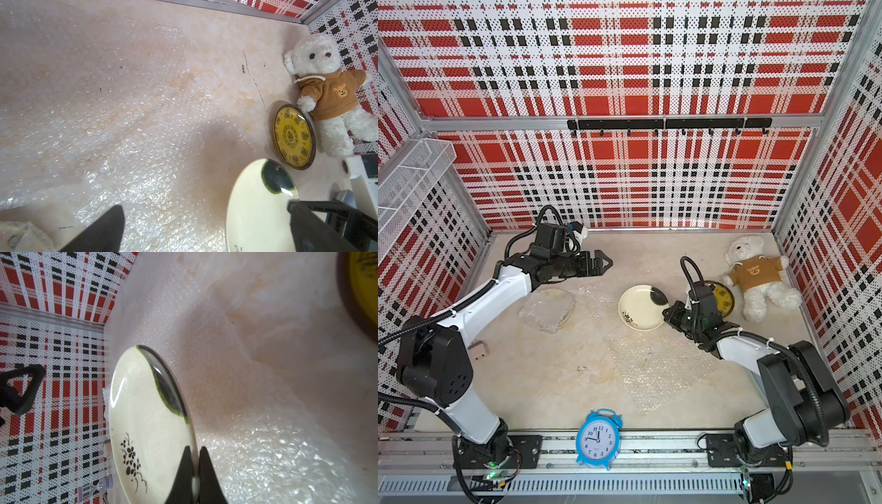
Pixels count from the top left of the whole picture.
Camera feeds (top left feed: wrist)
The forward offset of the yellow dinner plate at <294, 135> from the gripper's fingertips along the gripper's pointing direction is 30.8 centimetres.
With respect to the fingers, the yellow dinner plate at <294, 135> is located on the right.
